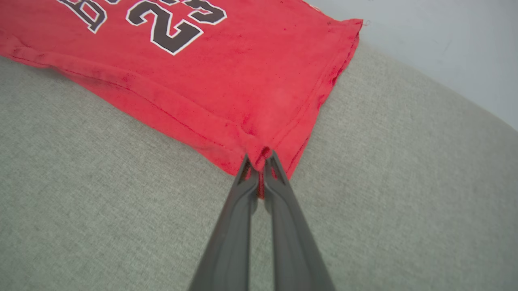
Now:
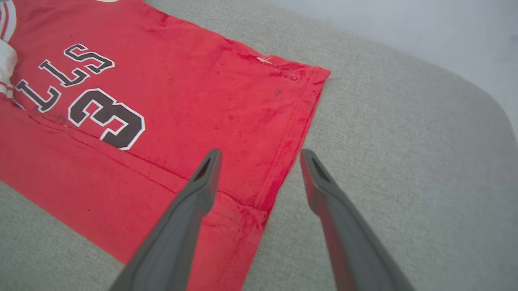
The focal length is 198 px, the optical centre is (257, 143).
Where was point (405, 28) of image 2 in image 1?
[442, 58]
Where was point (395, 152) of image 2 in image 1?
[435, 219]
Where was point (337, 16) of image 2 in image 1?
[368, 34]
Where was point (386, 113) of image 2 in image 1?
[427, 165]
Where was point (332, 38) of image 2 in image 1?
[367, 60]
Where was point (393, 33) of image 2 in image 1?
[428, 62]
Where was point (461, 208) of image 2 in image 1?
out of view
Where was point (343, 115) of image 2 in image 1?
[376, 162]
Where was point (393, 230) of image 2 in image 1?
out of view
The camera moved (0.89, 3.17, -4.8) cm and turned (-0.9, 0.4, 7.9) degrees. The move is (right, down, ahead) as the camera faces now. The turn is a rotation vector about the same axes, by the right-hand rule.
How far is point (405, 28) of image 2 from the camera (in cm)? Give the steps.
In image 1: (442, 58)
Lens distortion: too large to triangulate
Depth ~ 40.4 cm
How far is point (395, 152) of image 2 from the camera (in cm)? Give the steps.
In image 1: (435, 219)
Lens distortion: too large to triangulate
Depth ~ 21.5 cm
